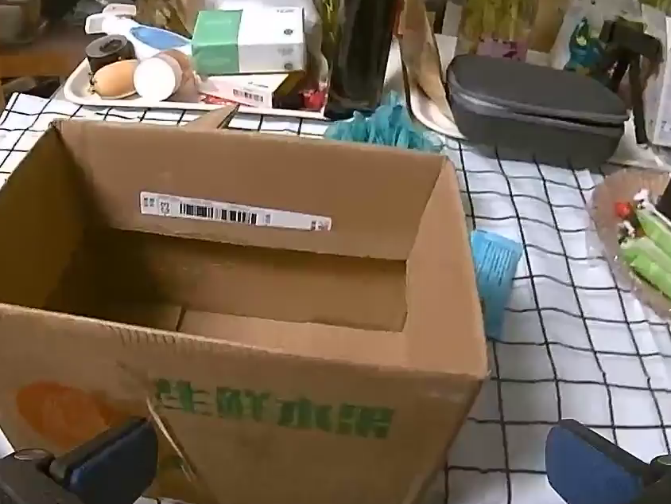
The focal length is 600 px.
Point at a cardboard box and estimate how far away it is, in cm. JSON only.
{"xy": [263, 291], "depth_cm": 43.9}
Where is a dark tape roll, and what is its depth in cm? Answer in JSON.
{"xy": [104, 51], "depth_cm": 67.5}
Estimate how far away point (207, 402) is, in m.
0.26
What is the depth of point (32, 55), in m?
0.94
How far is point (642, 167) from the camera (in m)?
0.68
